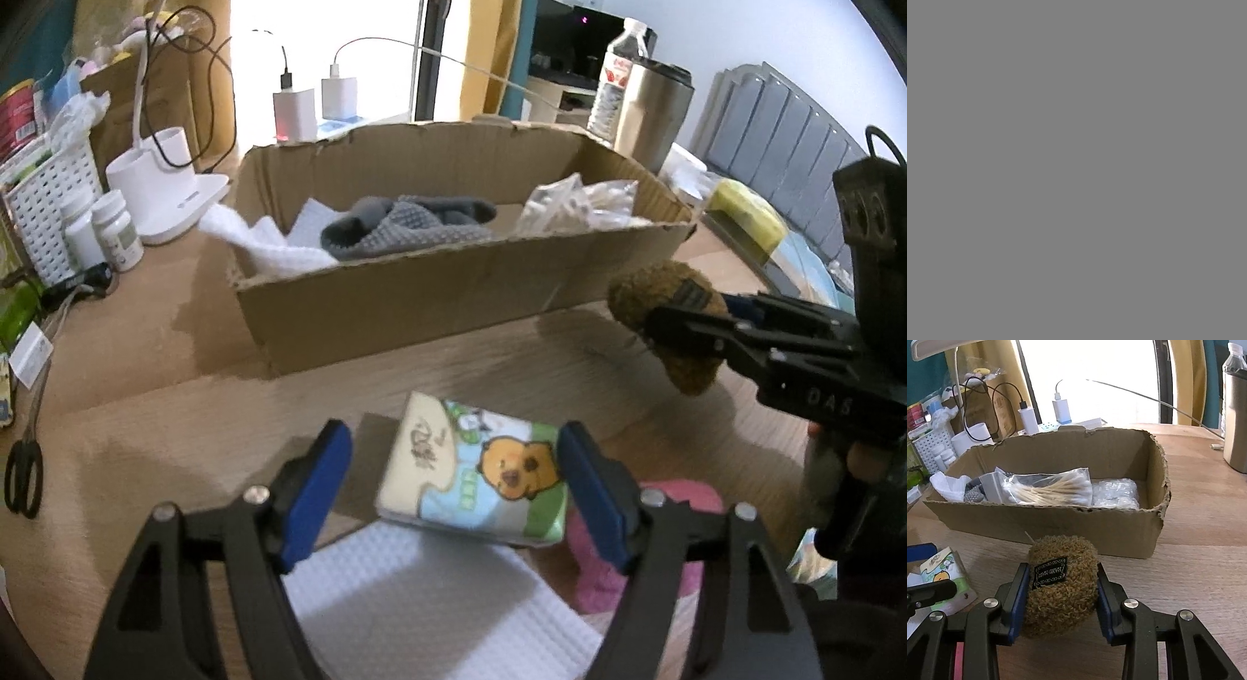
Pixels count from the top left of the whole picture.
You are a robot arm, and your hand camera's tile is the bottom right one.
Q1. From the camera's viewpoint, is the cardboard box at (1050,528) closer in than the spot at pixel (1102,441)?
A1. yes

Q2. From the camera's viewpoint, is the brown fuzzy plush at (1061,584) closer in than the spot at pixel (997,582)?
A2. yes

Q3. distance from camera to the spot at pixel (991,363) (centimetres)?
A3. ~39.2 centimetres

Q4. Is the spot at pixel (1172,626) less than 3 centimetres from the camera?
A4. no

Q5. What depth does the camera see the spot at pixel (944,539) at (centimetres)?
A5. ~21.5 centimetres

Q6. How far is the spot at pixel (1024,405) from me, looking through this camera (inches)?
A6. ~13.5 inches

